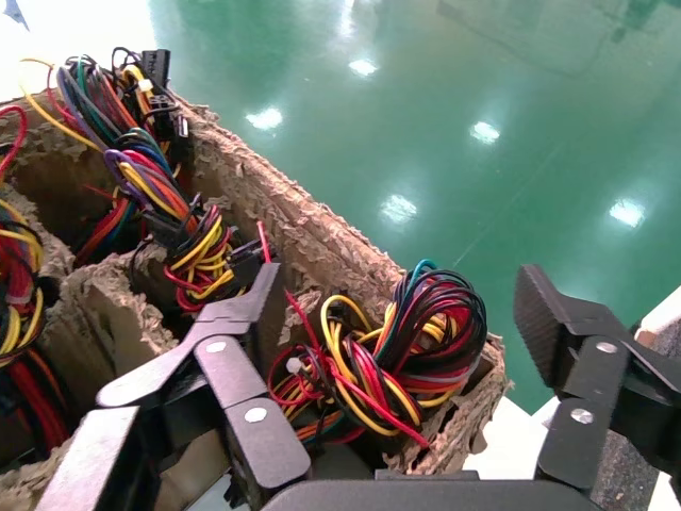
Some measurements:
What depth would a depth sensor at the camera report for point 275,91?
Somewhere near 1.87 m.

distance from point 619,212 to point 651,249?
About 0.17 m, straight-line.

I want to know how far point 332,102 is from point 518,75.
Looks like 0.91 m.

Find the distance between point 275,91 and point 670,86.
That's roughly 1.86 m.

is point 651,249 closer than 3.1 m to the camera
Answer yes or no.
Yes.

Verify: point 619,212 has smaller depth from the camera than point 518,75. Answer yes or no.
Yes.

